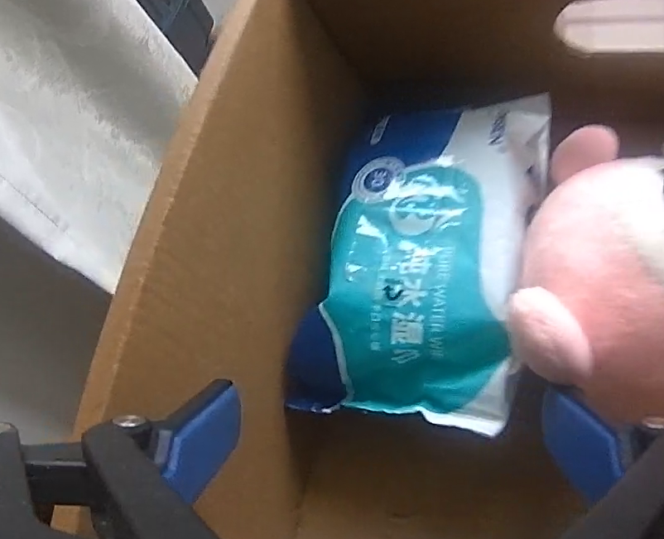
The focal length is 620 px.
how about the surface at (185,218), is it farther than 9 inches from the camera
no
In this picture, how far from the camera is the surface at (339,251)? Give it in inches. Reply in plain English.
8.4 inches or so.
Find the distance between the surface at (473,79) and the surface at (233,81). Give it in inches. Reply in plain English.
Just about 4.5 inches.
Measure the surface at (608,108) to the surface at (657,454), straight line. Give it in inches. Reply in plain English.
Close to 8.1 inches.
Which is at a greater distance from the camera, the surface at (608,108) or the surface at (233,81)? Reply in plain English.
The surface at (608,108) sits farther back.
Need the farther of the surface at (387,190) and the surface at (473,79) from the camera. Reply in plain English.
The surface at (473,79) sits farther back.
